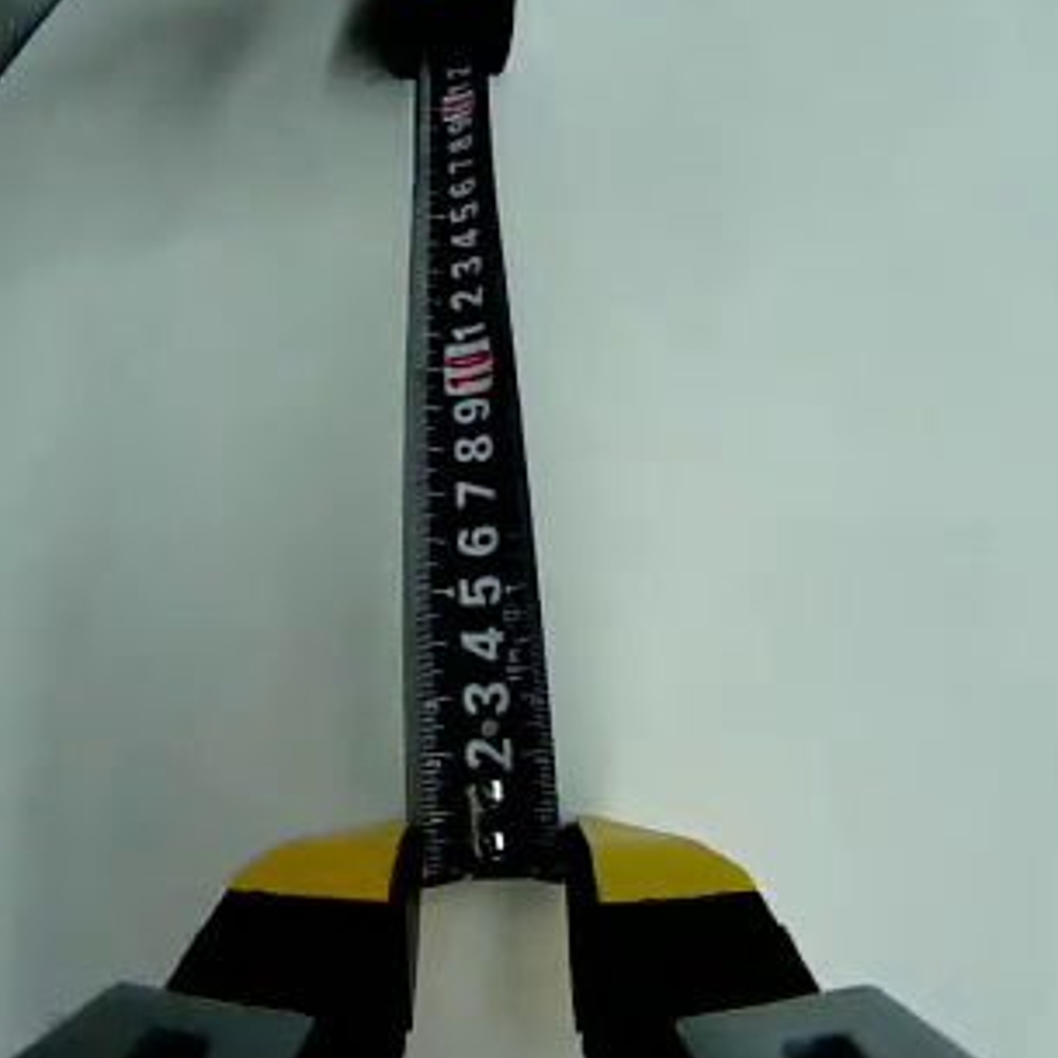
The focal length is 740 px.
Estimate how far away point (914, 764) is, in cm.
12.8
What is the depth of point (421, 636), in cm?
13.0
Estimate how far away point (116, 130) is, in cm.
22.8
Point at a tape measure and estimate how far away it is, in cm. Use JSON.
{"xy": [487, 792], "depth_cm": 11.3}
